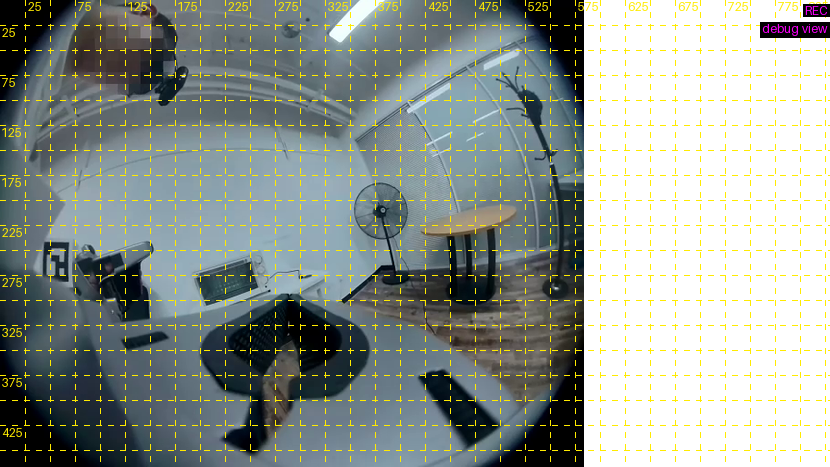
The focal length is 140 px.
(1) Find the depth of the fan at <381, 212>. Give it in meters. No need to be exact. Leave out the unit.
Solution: 1.6
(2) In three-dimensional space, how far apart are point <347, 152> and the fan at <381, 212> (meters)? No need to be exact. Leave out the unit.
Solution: 1.3
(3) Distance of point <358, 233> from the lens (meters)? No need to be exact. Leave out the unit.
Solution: 2.0
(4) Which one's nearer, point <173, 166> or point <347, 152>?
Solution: point <173, 166>
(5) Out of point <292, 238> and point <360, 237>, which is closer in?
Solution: point <292, 238>
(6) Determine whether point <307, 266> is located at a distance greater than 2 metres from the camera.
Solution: no
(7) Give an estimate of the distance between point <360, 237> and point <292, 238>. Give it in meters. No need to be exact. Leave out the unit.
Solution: 1.2
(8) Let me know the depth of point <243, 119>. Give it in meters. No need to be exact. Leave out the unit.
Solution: 1.4
